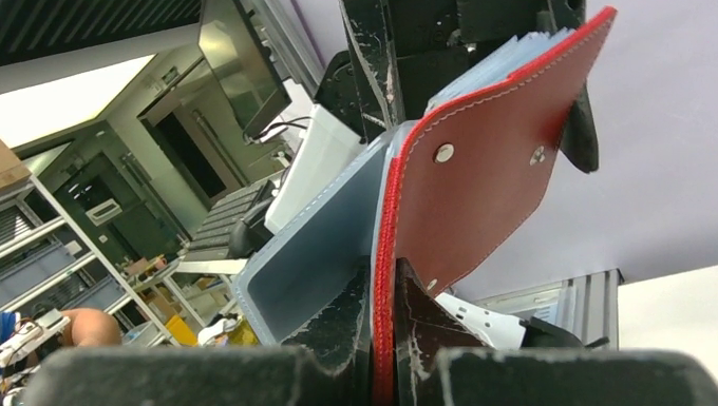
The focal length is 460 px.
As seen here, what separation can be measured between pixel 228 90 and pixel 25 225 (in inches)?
115.49

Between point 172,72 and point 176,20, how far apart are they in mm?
503

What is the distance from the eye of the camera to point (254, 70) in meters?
0.666

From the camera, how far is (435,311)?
3.77 inches

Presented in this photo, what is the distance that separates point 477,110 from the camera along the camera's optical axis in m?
0.125

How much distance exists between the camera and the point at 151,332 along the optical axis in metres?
3.363

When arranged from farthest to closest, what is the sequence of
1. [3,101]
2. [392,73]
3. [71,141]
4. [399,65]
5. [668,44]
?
1. [71,141]
2. [3,101]
3. [668,44]
4. [399,65]
5. [392,73]

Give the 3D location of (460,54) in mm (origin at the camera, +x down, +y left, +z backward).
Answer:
(-76, -52, -232)

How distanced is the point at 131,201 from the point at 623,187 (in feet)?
15.947

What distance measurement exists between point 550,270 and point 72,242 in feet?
10.781

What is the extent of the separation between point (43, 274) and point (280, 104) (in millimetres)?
3028

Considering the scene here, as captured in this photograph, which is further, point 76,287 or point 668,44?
point 76,287

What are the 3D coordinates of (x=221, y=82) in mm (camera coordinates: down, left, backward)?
(-219, 250, -856)

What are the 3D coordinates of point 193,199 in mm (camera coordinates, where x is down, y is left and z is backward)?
(-29, 1715, -4892)

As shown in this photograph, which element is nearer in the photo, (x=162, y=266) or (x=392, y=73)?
(x=392, y=73)

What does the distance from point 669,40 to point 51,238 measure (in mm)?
3493

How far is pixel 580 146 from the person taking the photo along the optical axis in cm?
17.9

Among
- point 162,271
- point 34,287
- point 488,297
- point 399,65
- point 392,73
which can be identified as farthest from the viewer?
point 162,271

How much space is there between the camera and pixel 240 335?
3373 millimetres

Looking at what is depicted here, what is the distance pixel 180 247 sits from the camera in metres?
4.850

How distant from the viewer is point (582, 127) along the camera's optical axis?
176 mm

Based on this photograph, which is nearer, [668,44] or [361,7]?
[361,7]

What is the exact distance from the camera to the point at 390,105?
7.97 inches
